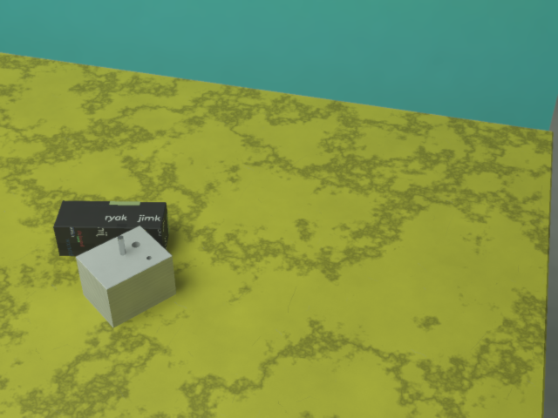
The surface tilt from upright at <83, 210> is 90°.
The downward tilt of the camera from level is 39°.
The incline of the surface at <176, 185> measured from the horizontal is 0°.
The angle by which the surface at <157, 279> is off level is 90°.
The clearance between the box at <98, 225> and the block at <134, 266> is 0.007 metres.
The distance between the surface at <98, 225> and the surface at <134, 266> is 0.077 metres.
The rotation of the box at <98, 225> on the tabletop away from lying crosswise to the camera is 1°.
